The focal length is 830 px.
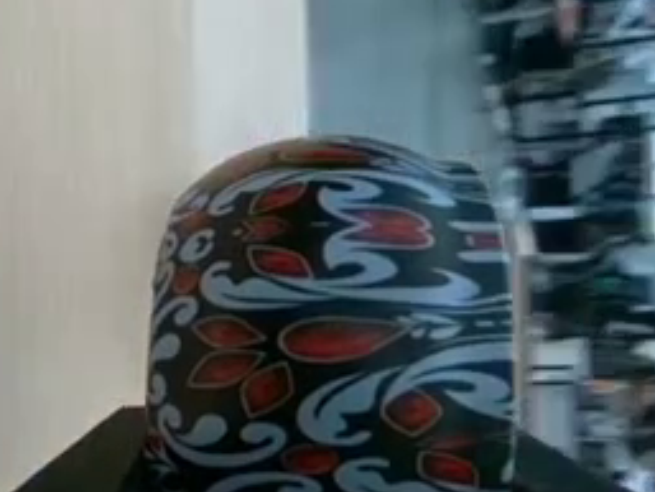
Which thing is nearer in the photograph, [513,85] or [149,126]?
[149,126]

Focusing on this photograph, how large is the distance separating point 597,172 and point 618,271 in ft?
1.581

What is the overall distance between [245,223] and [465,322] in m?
0.024

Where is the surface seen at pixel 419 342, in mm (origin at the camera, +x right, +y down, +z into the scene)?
(8, 9, 79)

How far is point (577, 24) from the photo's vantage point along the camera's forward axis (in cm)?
426.7

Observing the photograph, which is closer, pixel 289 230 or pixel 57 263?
pixel 289 230

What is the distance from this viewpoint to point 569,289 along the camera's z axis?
4168 millimetres

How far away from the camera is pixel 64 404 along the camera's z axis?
152 millimetres

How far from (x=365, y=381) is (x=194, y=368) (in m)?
0.017

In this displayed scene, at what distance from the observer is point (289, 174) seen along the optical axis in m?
0.090

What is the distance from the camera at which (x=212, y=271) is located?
85mm

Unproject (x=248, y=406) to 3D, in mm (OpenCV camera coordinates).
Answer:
(-8, 15, 78)

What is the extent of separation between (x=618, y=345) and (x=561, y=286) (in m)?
0.368

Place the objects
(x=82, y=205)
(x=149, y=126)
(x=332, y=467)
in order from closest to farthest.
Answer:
(x=332, y=467) → (x=82, y=205) → (x=149, y=126)

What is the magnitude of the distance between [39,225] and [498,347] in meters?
0.096

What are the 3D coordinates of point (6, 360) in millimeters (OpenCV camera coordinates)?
(-55, 20, 137)

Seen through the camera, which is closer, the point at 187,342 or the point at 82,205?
the point at 187,342

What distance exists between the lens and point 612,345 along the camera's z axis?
4.069 meters

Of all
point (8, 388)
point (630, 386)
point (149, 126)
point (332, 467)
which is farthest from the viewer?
point (630, 386)

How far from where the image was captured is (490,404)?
0.263 feet

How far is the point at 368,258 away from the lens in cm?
8.2

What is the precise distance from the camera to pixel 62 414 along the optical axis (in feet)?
0.495

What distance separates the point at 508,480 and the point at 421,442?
0.010m
